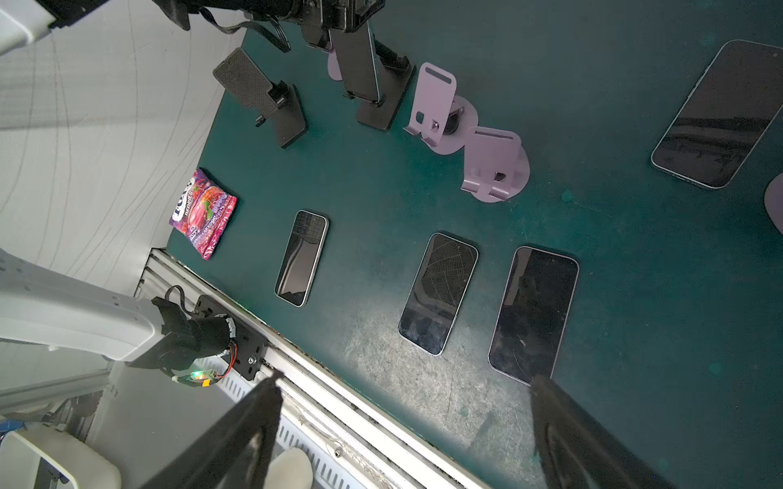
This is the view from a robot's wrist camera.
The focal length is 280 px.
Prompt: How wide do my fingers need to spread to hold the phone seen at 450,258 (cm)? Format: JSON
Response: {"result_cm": 7.0}

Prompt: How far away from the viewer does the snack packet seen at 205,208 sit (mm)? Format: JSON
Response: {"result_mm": 556}

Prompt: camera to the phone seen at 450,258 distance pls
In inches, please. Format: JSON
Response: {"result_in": 14.9}

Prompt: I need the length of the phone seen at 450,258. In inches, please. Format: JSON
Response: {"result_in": 5.8}

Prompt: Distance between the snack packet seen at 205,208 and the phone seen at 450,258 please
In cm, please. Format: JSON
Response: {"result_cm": 50.6}

